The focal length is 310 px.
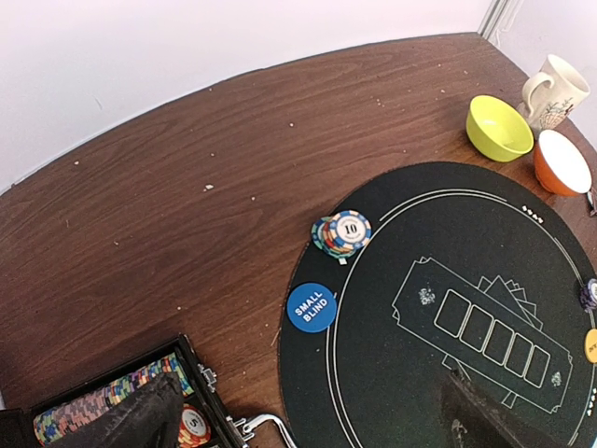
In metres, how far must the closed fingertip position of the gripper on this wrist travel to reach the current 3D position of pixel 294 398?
0.20

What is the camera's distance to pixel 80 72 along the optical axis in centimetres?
29.5

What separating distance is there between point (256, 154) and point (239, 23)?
0.663ft

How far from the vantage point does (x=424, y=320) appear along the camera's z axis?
303 millimetres

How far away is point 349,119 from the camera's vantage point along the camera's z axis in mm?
413

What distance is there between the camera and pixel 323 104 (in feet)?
1.38

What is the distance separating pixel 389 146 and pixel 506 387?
33.4 cm

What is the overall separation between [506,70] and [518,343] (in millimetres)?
588

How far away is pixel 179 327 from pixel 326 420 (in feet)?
0.55

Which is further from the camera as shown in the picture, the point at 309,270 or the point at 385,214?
the point at 385,214

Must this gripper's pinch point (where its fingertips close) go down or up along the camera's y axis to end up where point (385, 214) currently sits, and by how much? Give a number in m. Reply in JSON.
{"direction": "up", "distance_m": 0.074}

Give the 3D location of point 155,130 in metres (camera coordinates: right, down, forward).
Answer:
(-0.209, -0.142, 0.381)

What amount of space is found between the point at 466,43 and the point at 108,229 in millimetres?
778

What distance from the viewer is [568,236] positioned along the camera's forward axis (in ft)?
1.20

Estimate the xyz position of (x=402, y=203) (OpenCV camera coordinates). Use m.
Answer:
(0.112, -0.035, 0.359)

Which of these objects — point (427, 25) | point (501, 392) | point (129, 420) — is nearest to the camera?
point (129, 420)

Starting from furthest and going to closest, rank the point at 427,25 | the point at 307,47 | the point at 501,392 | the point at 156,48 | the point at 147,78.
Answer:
the point at 427,25 → the point at 307,47 → the point at 147,78 → the point at 156,48 → the point at 501,392

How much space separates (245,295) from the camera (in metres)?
0.30

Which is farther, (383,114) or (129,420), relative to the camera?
(383,114)

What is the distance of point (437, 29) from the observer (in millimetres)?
556

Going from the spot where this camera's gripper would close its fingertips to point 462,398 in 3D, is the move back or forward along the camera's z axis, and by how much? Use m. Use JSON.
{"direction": "back", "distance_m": 0.018}

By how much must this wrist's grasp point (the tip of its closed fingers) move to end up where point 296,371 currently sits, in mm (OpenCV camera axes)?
(-11, 76, 180)

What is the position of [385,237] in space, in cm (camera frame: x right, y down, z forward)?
(8.6, 0.4, 33.9)

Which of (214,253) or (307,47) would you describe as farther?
(307,47)

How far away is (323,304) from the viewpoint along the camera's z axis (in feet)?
0.98

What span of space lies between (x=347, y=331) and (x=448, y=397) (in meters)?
0.21

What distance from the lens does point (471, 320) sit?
30.6 cm
